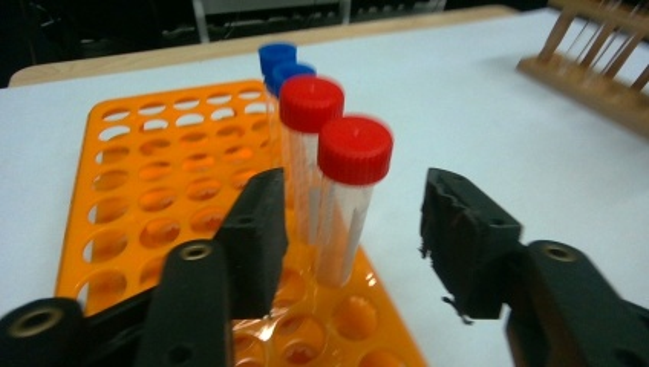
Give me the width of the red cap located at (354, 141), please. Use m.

roughly 0.02 m

